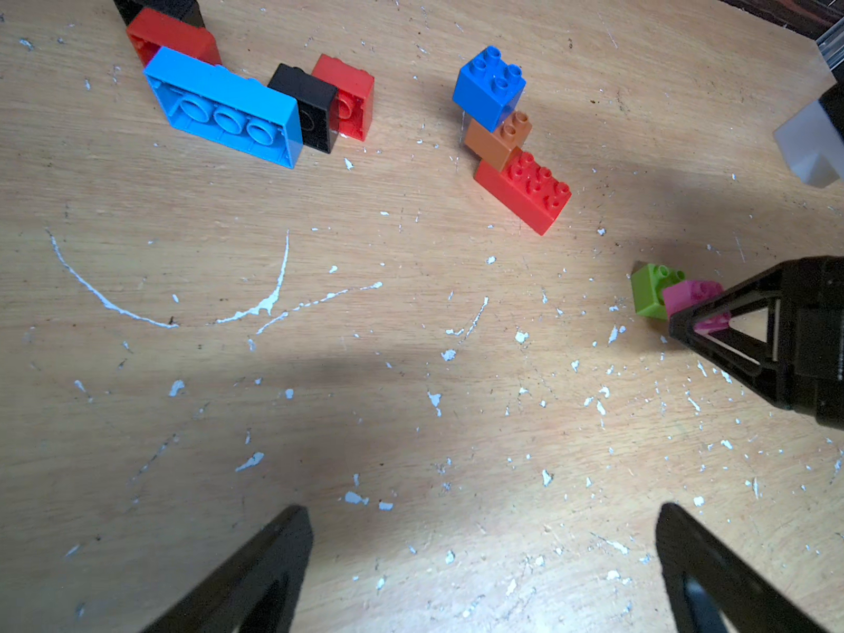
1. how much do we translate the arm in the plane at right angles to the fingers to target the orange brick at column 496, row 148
14 mm to the right, then 77 mm up
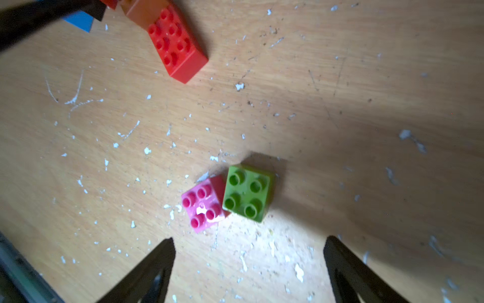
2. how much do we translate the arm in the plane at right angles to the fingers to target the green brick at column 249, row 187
3 mm to the right, then 15 mm up
